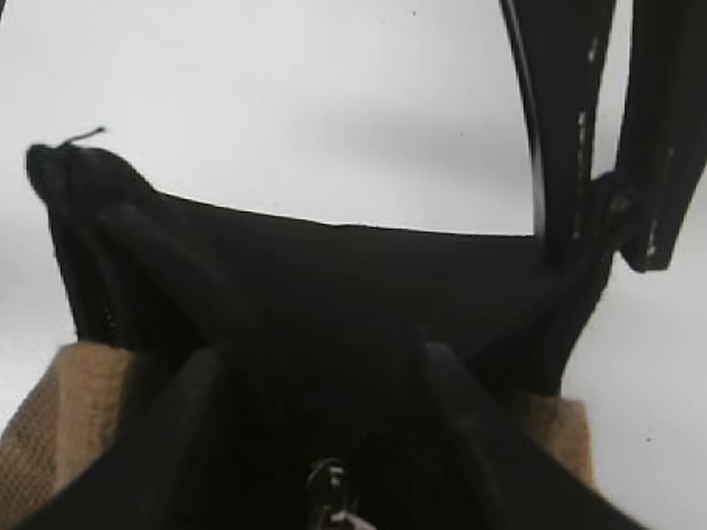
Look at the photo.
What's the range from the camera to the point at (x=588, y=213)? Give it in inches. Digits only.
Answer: 5.6
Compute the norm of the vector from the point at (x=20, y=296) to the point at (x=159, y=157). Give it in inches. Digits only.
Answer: 3.1
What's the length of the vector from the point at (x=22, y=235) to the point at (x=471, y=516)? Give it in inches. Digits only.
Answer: 10.8
